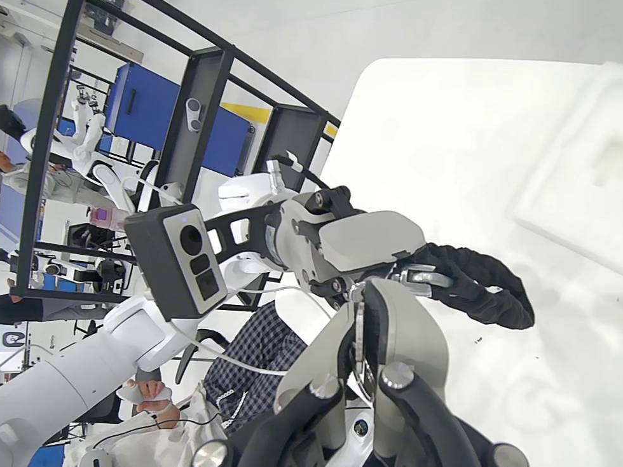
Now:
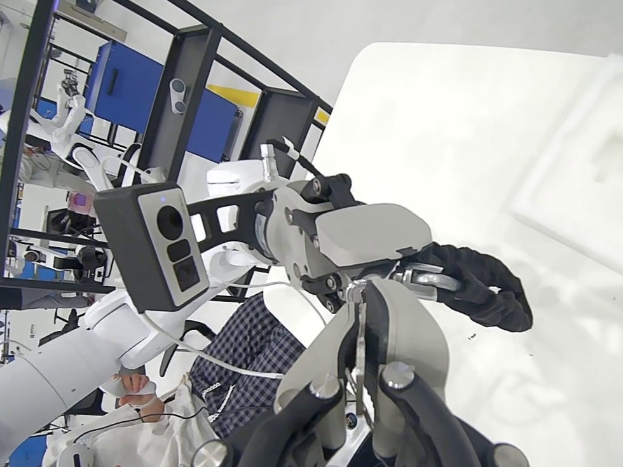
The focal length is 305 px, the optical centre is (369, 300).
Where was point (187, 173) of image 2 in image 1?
[202, 188]
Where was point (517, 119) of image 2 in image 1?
[518, 128]
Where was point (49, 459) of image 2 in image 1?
[69, 465]
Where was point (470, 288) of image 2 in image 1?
[461, 284]
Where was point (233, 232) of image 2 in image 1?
[246, 243]
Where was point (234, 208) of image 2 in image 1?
[246, 221]
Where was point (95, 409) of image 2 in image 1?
[112, 417]
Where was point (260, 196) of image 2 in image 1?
[269, 209]
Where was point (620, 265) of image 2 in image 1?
[621, 266]
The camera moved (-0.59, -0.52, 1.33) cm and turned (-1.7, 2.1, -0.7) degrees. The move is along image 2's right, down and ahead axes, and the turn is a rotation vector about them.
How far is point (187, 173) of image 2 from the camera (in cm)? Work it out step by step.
In image 1: (202, 188)
Lens distortion: small
Corrected for the turn = (202, 188) rotated by (1.7, -2.1, 0.7) degrees = (187, 173)
Shift in x = 187 - 187 = 0 px, too small to triangulate
Estimated depth: about 267.4 cm
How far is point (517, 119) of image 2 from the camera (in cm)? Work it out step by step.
In image 1: (518, 128)
Lens distortion: too large to triangulate
Estimated depth: about 40.7 cm
